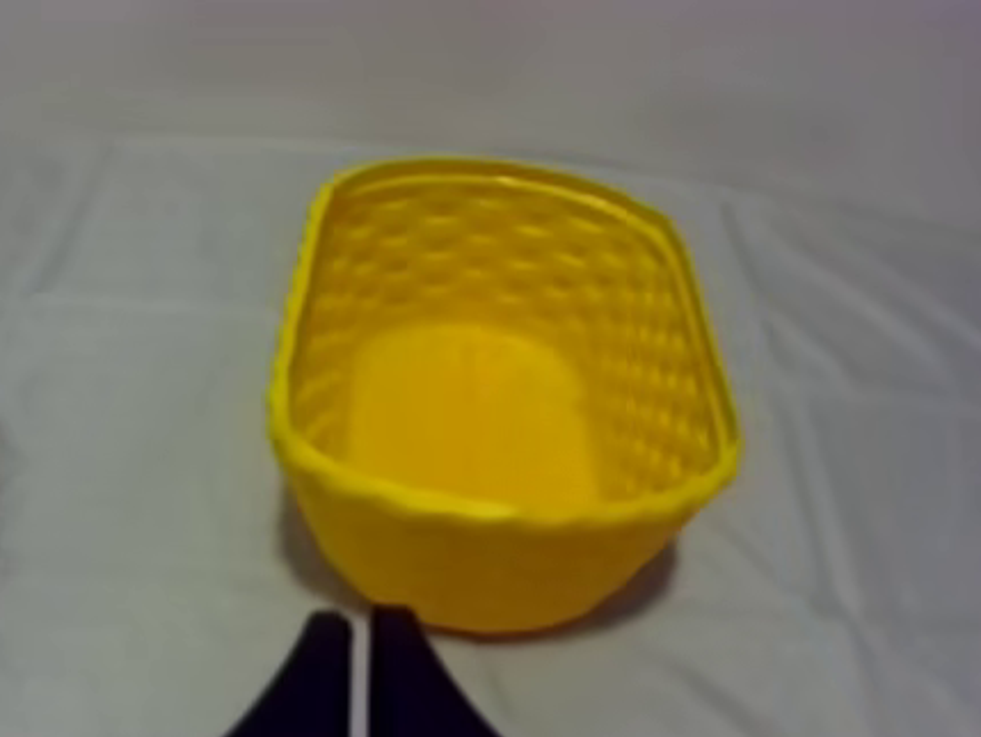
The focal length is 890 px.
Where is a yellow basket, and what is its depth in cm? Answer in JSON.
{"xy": [506, 422], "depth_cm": 45.7}
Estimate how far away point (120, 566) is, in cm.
39.0
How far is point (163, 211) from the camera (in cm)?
56.2
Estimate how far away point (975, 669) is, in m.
0.374
